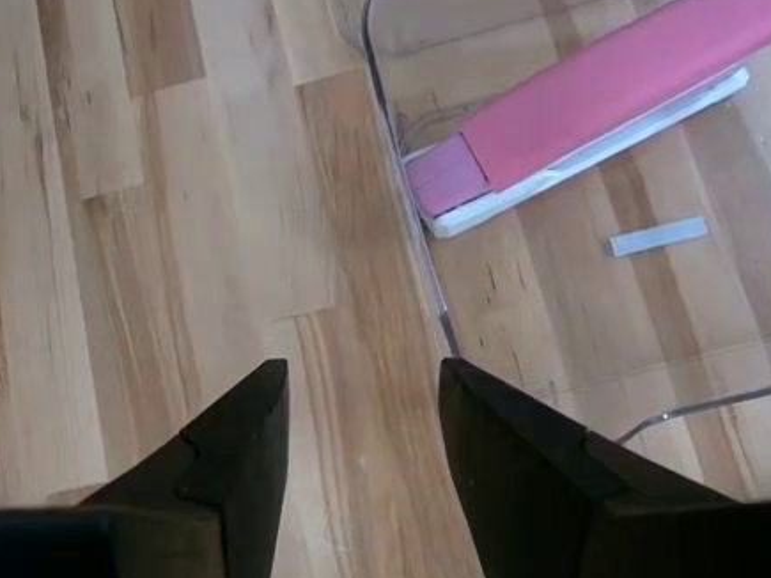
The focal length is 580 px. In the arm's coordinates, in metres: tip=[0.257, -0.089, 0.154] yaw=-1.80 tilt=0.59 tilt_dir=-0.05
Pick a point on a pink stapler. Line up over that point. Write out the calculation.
Pink stapler: at (626, 87)
Going straight down, the gripper lands at: (383, 401)
Gap right in the picture ≈ 0.093 m
Gap up in the picture ≈ 0.111 m
Picture right, in the arm's axes = (cos(yaw), sin(yaw)) = (cos(-1.80), sin(-1.80)) = (-0.227, -0.974)
Picture up, in the arm's axes = (-sin(yaw), cos(yaw)) = (0.974, -0.227)
Move = gap right * picture right + gap up * picture up = 0.093 * (-0.227, -0.974) + 0.111 * (0.974, -0.227) = (0.087, -0.116) m
New position = tip + move = (0.257, -0.089) + (0.087, -0.116) = (0.344, -0.205) m
Distance to move = sqrt(0.087^2 + (-0.116)^2) = 0.145 m
Lined up before the move (within 0.02 m)? 0.145 >= 0.02, so no
